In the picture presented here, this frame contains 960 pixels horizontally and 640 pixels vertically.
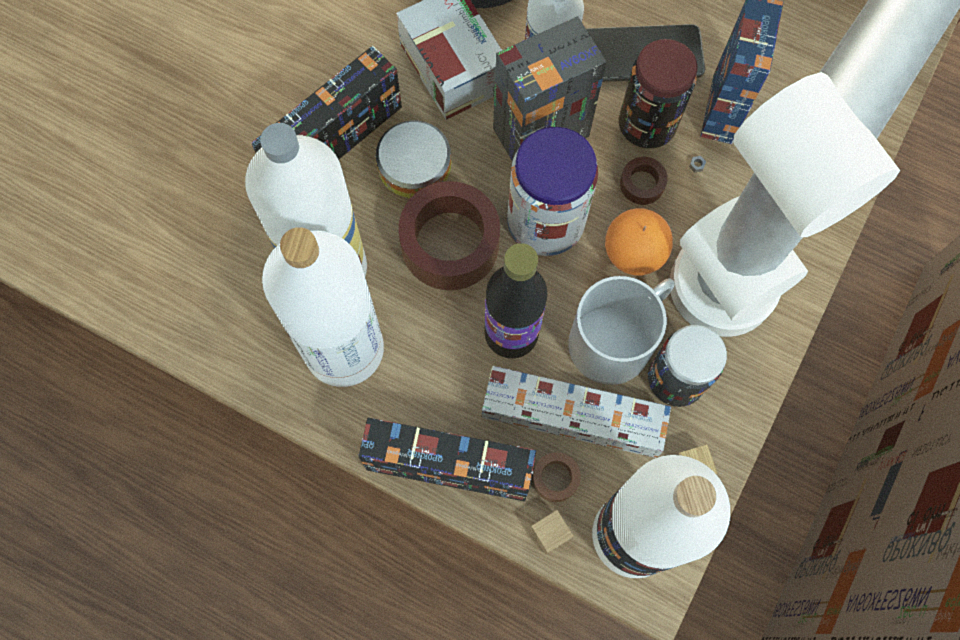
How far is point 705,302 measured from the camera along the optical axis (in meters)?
1.116

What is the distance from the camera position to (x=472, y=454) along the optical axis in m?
1.012

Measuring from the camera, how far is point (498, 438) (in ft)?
3.629

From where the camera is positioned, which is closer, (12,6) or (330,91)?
(330,91)

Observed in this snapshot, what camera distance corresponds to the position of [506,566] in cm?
174.3

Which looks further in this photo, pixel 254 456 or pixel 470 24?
pixel 254 456

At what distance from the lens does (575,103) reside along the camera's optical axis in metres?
1.108

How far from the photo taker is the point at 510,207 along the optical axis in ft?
3.658

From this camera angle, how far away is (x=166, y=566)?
1739 millimetres

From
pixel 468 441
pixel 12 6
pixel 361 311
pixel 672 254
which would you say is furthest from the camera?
pixel 12 6

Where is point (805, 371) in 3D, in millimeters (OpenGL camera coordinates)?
(581, -92, -1847)

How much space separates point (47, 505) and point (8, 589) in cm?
14.7

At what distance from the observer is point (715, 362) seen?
1.020 metres

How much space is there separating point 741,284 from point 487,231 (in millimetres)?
277

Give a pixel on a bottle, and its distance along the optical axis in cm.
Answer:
(300, 188), 90.2 cm

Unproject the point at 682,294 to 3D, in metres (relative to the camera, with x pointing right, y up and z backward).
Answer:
(0.219, 0.028, -1.119)

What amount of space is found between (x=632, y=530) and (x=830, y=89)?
387 mm

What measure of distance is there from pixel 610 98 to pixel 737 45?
19.8cm
